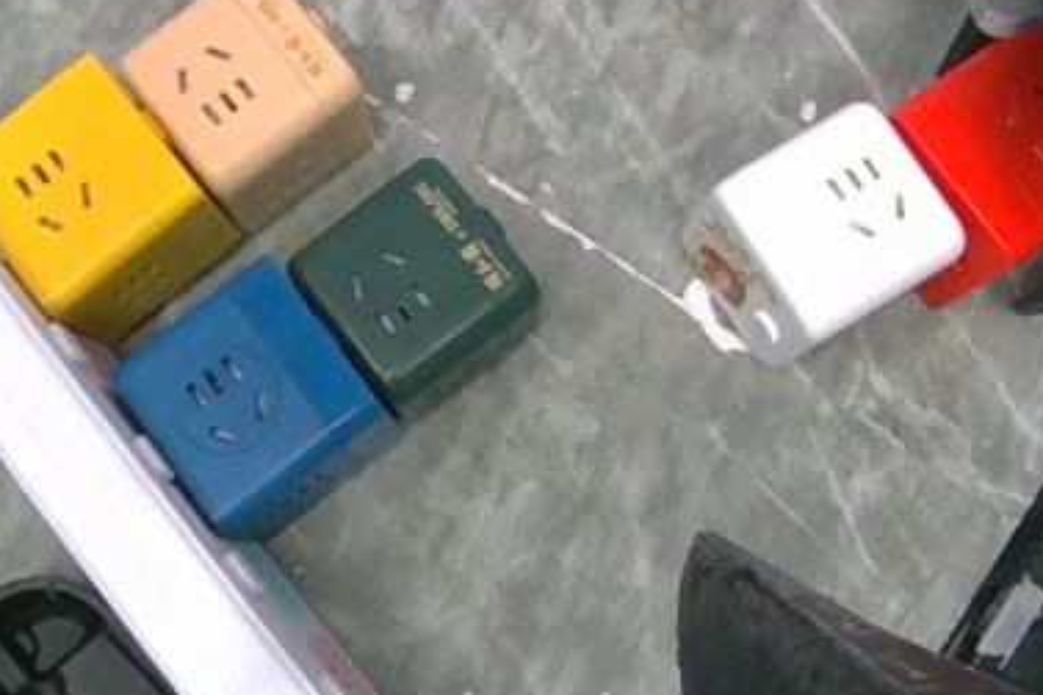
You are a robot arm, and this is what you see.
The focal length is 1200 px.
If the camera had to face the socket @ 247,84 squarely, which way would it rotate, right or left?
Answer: Left
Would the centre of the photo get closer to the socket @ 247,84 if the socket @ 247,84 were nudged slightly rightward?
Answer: Yes
